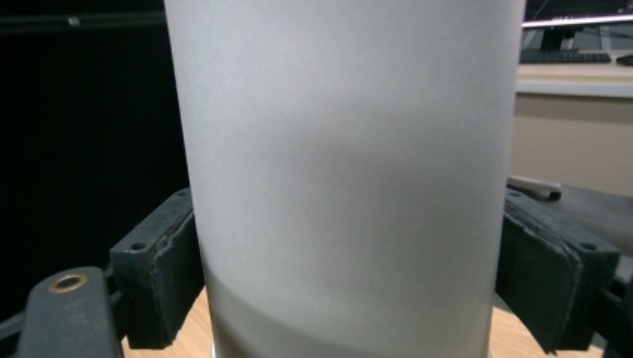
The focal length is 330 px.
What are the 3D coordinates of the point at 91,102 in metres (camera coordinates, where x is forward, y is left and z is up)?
(1.081, 0.752, 0.257)

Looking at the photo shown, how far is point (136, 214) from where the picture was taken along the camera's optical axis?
1327 mm

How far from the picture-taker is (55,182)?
1.076m

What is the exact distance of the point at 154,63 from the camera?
119.2 centimetres

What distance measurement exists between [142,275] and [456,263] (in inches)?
2.44

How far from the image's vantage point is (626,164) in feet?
3.646

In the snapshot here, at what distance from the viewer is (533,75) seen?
47.14 inches

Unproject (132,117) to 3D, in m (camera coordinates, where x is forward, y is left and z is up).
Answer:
(1.194, 0.680, 0.228)

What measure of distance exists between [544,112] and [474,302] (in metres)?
1.414

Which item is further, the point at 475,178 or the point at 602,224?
the point at 602,224

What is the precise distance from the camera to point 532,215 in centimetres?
7.5

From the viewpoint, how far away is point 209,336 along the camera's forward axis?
45.2 cm

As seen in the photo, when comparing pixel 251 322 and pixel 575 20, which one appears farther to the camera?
pixel 575 20

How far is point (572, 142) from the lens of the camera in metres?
1.180

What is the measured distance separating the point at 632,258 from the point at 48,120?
2188 mm

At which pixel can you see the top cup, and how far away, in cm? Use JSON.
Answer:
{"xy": [351, 172], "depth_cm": 5.4}

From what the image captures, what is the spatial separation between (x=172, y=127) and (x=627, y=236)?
2.011m

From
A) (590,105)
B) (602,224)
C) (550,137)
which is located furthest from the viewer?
(602,224)
